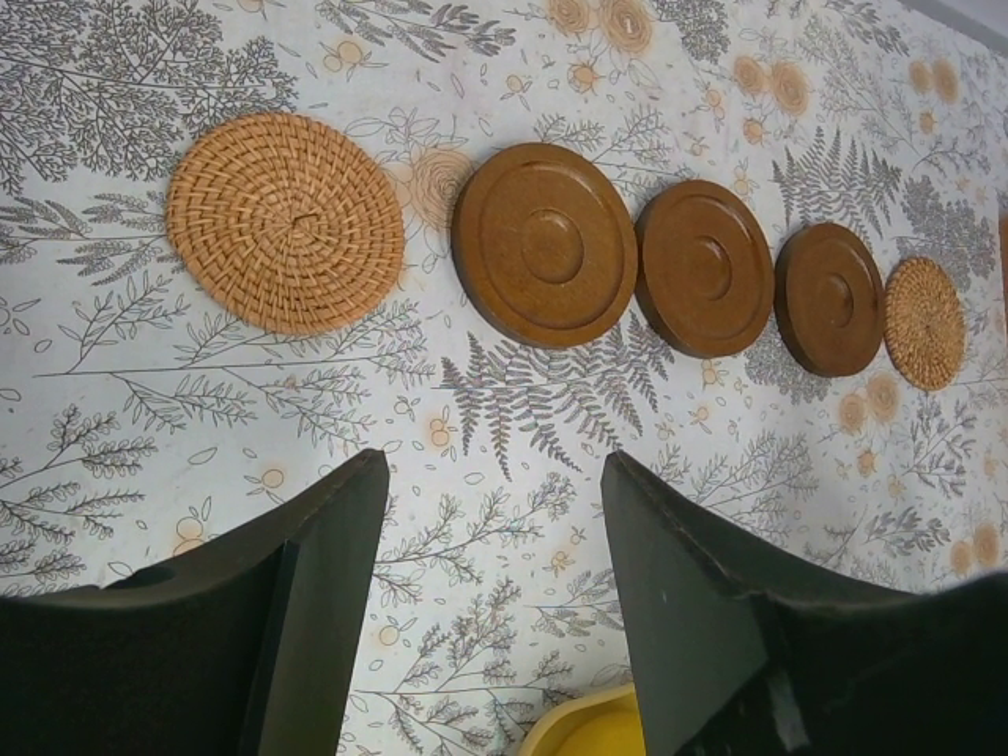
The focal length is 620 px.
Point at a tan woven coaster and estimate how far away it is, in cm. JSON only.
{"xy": [285, 219], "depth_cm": 26.5}
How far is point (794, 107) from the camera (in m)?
0.437
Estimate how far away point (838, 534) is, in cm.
42.6
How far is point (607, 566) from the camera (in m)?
0.336
